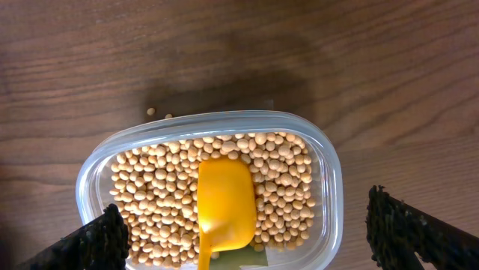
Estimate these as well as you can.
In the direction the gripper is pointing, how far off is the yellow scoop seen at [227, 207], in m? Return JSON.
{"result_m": 0.047}

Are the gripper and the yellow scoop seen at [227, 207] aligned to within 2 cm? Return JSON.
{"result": false}

